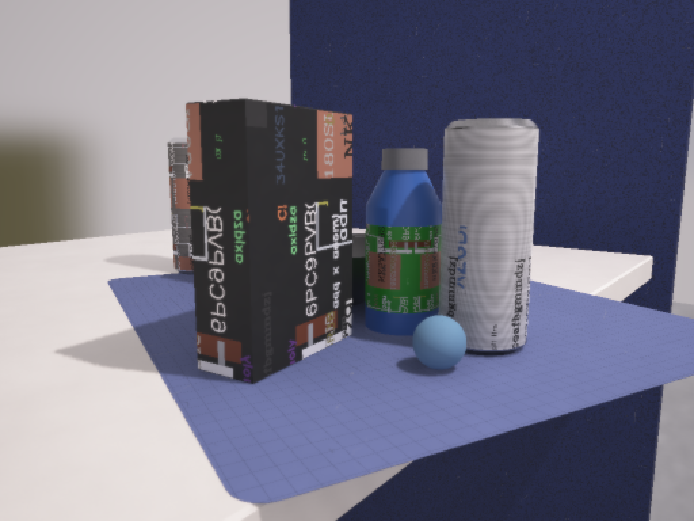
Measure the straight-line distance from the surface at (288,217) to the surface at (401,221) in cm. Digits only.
9

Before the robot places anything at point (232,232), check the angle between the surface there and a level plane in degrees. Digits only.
90

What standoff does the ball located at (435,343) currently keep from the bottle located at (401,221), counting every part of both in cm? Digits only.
4

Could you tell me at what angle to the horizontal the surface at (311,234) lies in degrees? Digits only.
90

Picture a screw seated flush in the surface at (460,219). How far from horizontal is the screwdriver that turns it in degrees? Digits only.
0

